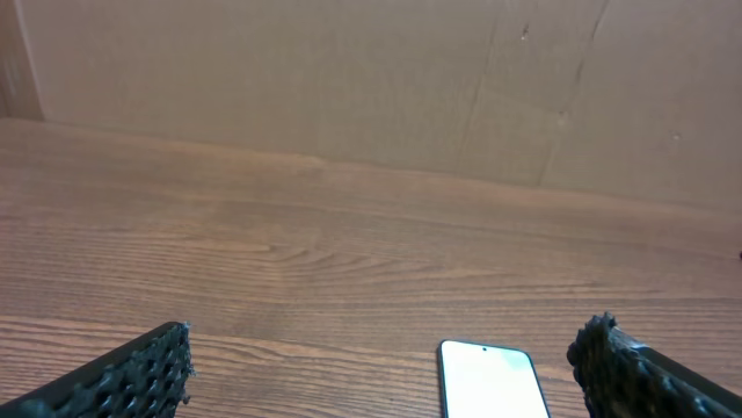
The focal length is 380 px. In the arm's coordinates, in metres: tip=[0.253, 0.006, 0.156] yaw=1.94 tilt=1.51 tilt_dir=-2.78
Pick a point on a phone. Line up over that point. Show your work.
Phone: at (490, 388)
Spot straight below the gripper: below the image
Offset right in the image ≈ 0.115 m
Offset up in the image ≈ 0.110 m
Image right, in the arm's axes = (cos(yaw), sin(yaw)) = (cos(1.94), sin(1.94)) = (-0.361, 0.933)
Image up, in the arm's axes = (-sin(yaw), cos(yaw)) = (-0.933, -0.361)
Move = offset right · image right + offset up · image up = 0.115 · (-0.361, 0.933) + 0.110 · (-0.933, -0.361) = (-0.144, 0.068) m
Target = tip + move = (0.253, 0.006) + (-0.144, 0.068) = (0.109, 0.074) m
Length of the move = √((-0.144)² + 0.068²) = 0.159 m
Lined up to begin with (within 0.02 m)? 0.159 ≥ 0.02, so no
